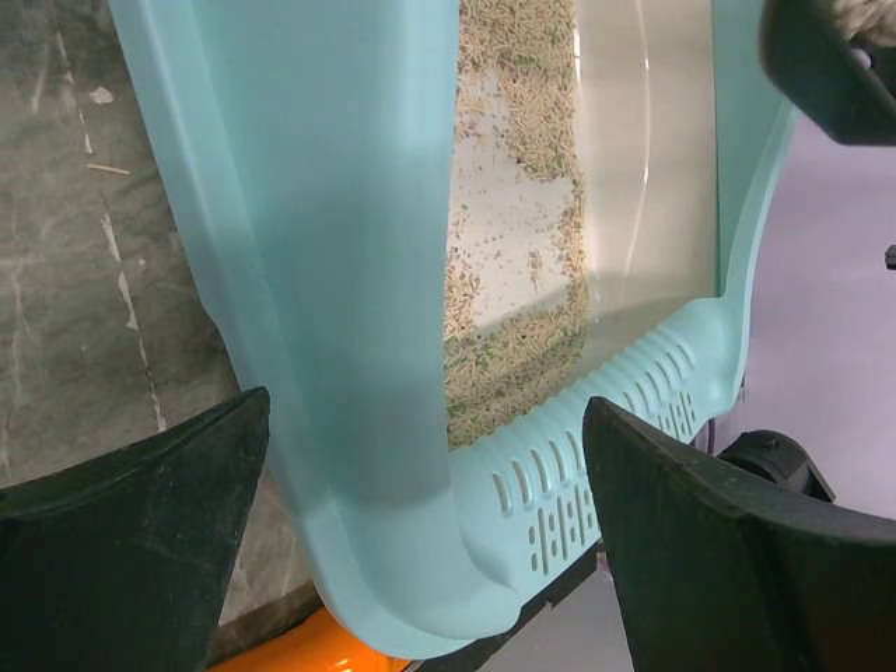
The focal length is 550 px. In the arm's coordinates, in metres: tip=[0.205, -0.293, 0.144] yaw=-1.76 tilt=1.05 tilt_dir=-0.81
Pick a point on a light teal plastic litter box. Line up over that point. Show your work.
Light teal plastic litter box: at (300, 115)
Where the gripper would land: (413, 401)
Error right in the image ~ -0.031 m
Error up in the image ~ 0.071 m
Image right, in the arm's axes = (cos(yaw), sin(yaw)) = (cos(-1.76), sin(-1.76)) = (-0.188, -0.982)
Image up, in the arm's axes = (-sin(yaw), cos(yaw)) = (0.982, -0.188)
Move = error right * image right + error up * image up = -0.031 * (-0.188, -0.982) + 0.071 * (0.982, -0.188) = (0.076, 0.017) m
Target = tip + move = (0.205, -0.293) + (0.076, 0.017) = (0.281, -0.276) m
Distance to move = sqrt(0.076**2 + 0.017**2) = 0.078 m
Lined up to begin with (within 0.02 m)? 0.078 >= 0.02, so no
